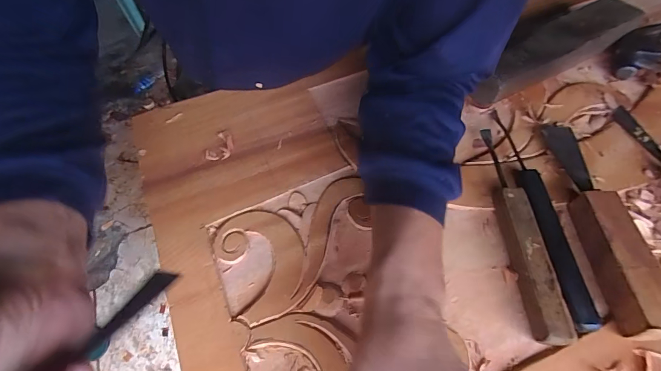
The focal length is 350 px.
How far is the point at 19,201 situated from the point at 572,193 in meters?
0.464

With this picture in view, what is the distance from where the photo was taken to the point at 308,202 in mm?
365

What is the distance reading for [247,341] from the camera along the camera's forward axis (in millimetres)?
294

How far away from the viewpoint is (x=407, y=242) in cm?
25.6

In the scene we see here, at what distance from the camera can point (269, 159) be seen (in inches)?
15.27

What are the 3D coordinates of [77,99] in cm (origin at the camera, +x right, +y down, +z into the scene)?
(-21.9, -7.5, 29.8)

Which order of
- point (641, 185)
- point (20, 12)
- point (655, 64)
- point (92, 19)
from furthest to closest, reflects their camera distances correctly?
point (655, 64) → point (641, 185) → point (92, 19) → point (20, 12)

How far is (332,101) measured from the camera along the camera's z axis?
1.437 feet

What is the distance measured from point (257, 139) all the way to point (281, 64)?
8.7 centimetres

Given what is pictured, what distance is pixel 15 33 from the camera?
0.270 m

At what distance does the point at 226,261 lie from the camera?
330mm

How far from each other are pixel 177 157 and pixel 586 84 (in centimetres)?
50.3

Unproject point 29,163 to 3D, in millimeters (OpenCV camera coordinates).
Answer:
(-203, -15, 232)

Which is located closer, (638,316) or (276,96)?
(638,316)

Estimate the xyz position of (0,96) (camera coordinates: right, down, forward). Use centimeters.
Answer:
(-24.4, -6.5, 25.3)

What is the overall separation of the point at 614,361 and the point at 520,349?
70 mm

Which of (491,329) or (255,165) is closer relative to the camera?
(491,329)

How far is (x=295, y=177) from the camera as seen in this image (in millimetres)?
379

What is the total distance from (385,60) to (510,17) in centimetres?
10.7

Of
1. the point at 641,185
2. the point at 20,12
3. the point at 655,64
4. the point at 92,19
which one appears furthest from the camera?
the point at 655,64

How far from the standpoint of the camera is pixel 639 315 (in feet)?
0.918

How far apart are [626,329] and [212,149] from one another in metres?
0.418
